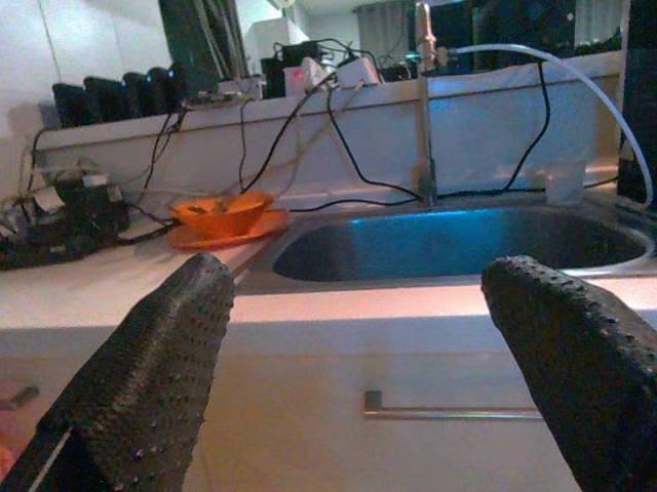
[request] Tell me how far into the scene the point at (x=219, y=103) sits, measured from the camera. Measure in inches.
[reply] 31.2 inches
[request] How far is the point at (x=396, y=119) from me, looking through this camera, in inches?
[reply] 30.7 inches
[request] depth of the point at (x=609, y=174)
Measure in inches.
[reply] 29.3 inches
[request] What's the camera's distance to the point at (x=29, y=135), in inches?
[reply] 35.8 inches
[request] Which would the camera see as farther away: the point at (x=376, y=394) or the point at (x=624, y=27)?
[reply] The point at (x=624, y=27)
